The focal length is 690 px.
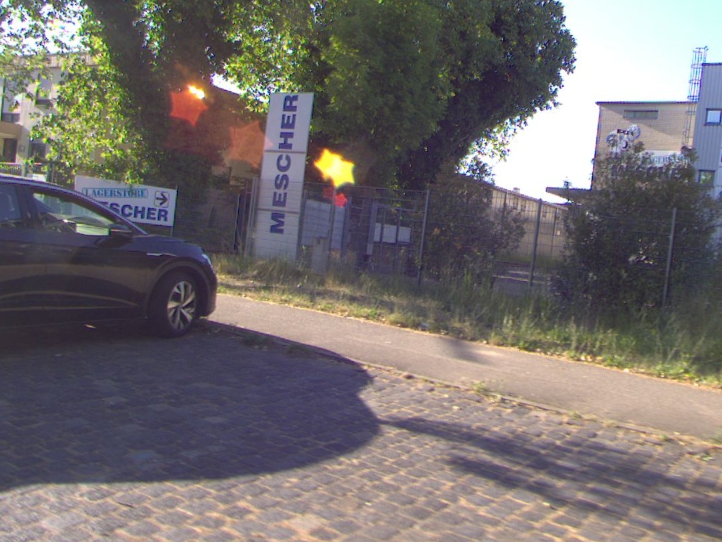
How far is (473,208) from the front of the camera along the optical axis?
14034mm

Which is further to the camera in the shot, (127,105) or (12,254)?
(127,105)

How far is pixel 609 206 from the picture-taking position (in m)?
12.6

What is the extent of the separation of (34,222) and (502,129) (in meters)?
44.9

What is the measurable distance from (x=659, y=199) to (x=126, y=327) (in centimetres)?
925

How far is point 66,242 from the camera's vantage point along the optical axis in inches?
277

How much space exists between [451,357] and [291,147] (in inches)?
391

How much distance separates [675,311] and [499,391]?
6.13 meters

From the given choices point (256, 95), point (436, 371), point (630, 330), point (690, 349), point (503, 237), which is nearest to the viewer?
point (436, 371)

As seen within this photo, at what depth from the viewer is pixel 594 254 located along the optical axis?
12161mm

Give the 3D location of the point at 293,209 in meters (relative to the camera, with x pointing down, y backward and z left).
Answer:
(-1.41, -16.97, 1.58)

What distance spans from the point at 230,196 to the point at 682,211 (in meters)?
22.2

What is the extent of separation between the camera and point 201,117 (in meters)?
26.6

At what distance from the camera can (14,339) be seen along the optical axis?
7.60 meters

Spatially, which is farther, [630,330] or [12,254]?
[630,330]

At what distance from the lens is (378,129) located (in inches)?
647

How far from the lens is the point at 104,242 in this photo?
744cm

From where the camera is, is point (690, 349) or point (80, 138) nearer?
point (690, 349)

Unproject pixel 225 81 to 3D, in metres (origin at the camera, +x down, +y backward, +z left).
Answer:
(-7.25, -28.33, 5.31)

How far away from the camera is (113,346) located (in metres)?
7.67

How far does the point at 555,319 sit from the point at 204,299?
6.02 meters

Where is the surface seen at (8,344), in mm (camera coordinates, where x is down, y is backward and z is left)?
(704, -7418, 3515)

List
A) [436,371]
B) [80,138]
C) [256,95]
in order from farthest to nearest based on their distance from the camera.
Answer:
[256,95], [80,138], [436,371]
